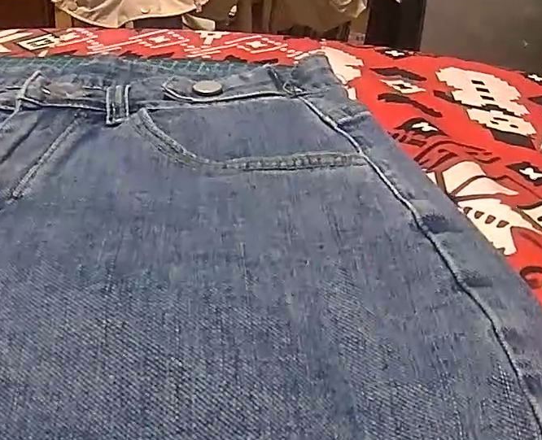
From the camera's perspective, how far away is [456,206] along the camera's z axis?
26.6 cm

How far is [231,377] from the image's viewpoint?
0.555ft

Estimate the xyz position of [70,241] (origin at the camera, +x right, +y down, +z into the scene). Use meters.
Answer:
(-0.074, 0.007, 0.216)

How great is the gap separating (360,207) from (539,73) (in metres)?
1.547

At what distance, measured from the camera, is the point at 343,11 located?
1226 mm

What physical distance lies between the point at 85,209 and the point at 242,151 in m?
0.084

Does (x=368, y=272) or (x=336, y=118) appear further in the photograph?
(x=336, y=118)

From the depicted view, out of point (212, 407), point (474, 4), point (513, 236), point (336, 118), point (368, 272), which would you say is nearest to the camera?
point (212, 407)

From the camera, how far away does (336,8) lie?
1216 mm

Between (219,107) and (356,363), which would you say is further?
(219,107)

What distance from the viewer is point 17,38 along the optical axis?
0.497 meters

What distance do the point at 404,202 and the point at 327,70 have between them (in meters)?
0.147

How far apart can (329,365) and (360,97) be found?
0.823ft

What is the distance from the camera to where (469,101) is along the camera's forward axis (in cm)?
41.4

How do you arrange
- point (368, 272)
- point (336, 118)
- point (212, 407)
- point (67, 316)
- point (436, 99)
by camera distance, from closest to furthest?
point (212, 407) → point (67, 316) → point (368, 272) → point (336, 118) → point (436, 99)

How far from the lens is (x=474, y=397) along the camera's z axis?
0.172 metres

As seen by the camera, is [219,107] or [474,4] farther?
[474,4]

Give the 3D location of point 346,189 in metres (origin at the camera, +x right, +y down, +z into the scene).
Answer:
(0.033, -0.014, 0.264)

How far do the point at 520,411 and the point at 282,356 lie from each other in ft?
0.252

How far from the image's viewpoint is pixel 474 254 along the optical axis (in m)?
0.234

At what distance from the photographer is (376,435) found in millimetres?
158

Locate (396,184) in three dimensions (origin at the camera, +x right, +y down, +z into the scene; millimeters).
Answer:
(57, -17, 272)

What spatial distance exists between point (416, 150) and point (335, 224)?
4.31 inches
